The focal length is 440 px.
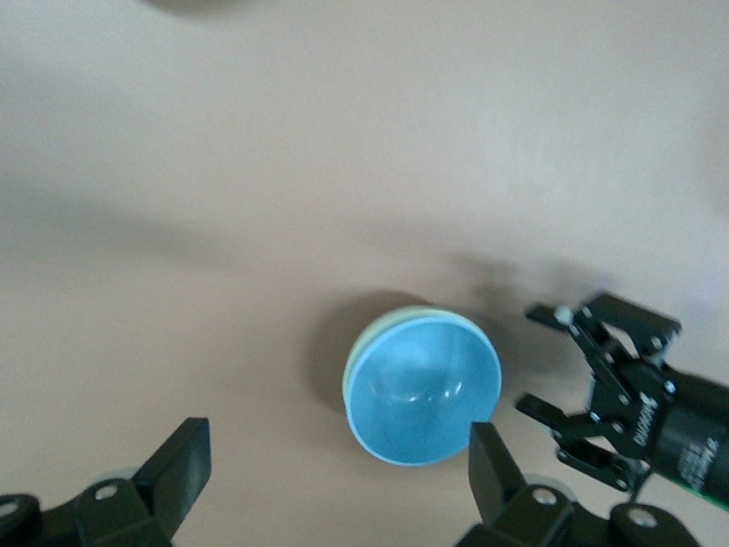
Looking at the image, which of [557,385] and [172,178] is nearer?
[172,178]

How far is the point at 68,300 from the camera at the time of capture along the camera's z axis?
1.194 ft

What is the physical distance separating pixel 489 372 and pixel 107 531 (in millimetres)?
328

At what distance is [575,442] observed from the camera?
0.350 metres

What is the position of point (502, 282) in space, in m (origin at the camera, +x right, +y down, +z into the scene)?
(0.126, 0.003, 0.414)

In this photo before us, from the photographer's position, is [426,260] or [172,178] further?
[426,260]

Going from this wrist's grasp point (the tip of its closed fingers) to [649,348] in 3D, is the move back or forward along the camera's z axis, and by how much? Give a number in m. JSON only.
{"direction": "forward", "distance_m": 0.135}

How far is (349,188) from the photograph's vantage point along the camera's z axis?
1.203 feet

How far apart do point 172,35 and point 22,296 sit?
241 millimetres

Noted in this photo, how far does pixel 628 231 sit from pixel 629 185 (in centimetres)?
4.4

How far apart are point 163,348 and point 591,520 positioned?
369 millimetres

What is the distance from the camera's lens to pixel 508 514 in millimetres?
98

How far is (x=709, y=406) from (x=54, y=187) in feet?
1.584

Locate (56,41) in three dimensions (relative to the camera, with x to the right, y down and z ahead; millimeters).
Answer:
(-217, -165, 306)

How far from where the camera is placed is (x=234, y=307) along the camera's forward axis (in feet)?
1.266

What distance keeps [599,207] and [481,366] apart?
18.3 centimetres

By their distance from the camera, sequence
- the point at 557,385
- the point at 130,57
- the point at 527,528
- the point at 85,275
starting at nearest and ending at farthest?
1. the point at 527,528
2. the point at 130,57
3. the point at 85,275
4. the point at 557,385

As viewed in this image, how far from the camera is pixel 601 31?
354 mm

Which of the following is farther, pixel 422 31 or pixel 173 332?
pixel 173 332

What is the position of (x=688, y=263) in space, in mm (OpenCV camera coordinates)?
(319, -15, 436)

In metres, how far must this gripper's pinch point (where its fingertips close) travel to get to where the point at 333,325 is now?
0.242

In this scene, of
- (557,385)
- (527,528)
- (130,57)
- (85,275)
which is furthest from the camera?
(557,385)

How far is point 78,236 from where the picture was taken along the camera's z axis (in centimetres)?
34.9

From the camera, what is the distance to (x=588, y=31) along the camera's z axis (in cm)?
35.2

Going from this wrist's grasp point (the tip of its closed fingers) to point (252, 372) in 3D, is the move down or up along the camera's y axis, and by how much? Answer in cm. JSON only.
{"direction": "down", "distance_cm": 2.5}

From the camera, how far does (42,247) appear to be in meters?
0.348

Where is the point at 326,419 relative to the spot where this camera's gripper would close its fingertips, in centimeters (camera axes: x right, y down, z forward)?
(-3.1, 7.8, 27.3)
